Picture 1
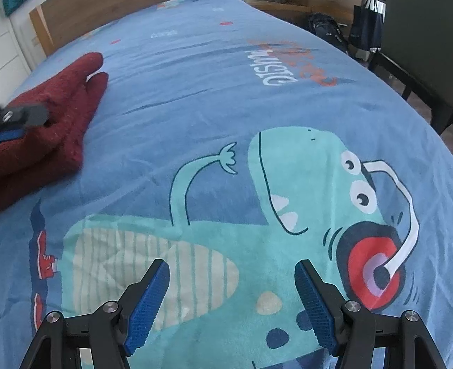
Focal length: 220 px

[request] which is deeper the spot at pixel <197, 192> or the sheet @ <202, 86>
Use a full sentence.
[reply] Comparing the sheet @ <202, 86> and the spot at pixel <197, 192>, the more distant object is the sheet @ <202, 86>.
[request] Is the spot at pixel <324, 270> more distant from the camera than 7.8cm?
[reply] yes
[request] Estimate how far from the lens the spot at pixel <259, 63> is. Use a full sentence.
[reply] From where the picture was taken, the spot at pixel <259, 63> is about 28.3cm away.
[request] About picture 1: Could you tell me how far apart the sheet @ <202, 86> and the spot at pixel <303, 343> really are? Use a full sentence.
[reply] The sheet @ <202, 86> and the spot at pixel <303, 343> are 27.1cm apart.
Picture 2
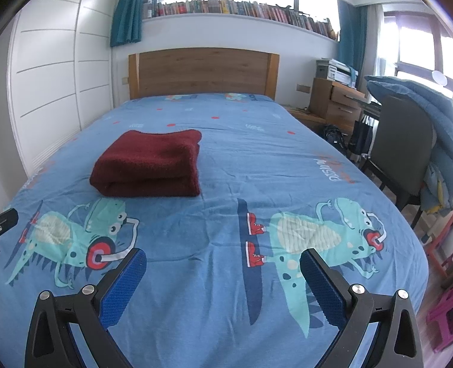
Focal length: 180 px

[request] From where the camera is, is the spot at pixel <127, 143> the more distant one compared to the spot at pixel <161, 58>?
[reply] no
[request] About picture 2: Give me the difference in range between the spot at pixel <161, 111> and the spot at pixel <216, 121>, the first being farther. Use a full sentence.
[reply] The extra depth of the spot at pixel <161, 111> over the spot at pixel <216, 121> is 18.2cm.
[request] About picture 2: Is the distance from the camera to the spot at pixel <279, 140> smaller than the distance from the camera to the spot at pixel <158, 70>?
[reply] yes
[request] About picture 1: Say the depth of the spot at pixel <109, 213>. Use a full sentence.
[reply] Judging by eye, the spot at pixel <109, 213> is 15.4cm from the camera.
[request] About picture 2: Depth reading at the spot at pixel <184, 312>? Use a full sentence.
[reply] From the lens, the spot at pixel <184, 312> is about 17.4cm away.
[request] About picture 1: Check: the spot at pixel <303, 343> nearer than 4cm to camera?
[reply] no
